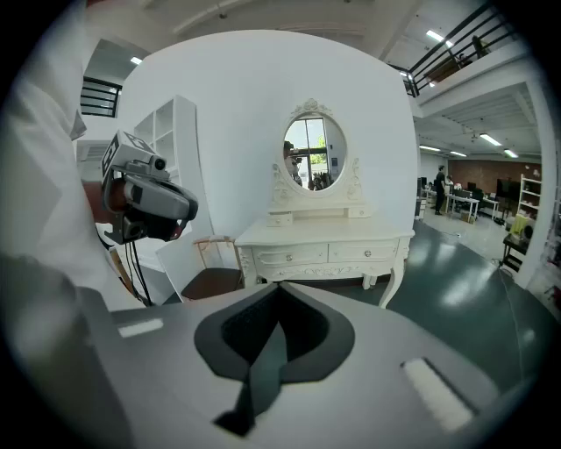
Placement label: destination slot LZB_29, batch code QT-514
Is it pixel (376, 250) or pixel (403, 210) that's closer to the camera?
Answer: pixel (376, 250)
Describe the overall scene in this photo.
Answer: A white, ornate dressing table with a mirror stands against a curved white wall in a large indoor space with a dark, glossy floor. A chair and white shelving are to the left, with a gripper device held up nearby. On the right, an open office area with desks and a standing person can be seen under an upper level with railings.
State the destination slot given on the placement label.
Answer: The destination slot is LZB_29.
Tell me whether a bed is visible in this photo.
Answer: No, there isn't one.
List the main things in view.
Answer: In view are a white dressing table with a mirror, a chair, white shelves, a handheld gripper device, office desks, a person and ceiling lights.
